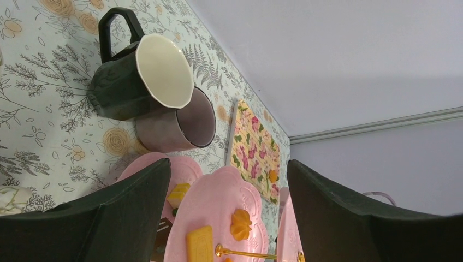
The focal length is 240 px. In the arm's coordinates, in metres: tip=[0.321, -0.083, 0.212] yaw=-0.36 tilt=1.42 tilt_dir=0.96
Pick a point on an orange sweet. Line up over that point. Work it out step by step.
Orange sweet: pixel (240, 228)
Going straight down, the gripper lands at: (66, 190)
Gap right in the image ≈ 0.173 m
Gap up in the image ≈ -0.034 m
Image right, in the arm's axes = (cos(yaw), sin(yaw)) = (cos(-0.36), sin(-0.36)) = (0.936, -0.352)
Image up, in the arm's axes = (-sin(yaw), cos(yaw)) = (0.352, 0.936)
Move = gap right * image right + gap up * image up = 0.173 * (0.936, -0.352) + (-0.034) * (0.352, 0.936) = (0.150, -0.093) m
Goal = tip + move = (0.321, -0.083) + (0.150, -0.093) = (0.471, -0.176) m
Length of the move = sqrt(0.150^2 + (-0.093)^2) = 0.176 m
Lined up before the move (within 0.02 m)? 0.176 >= 0.02, so no
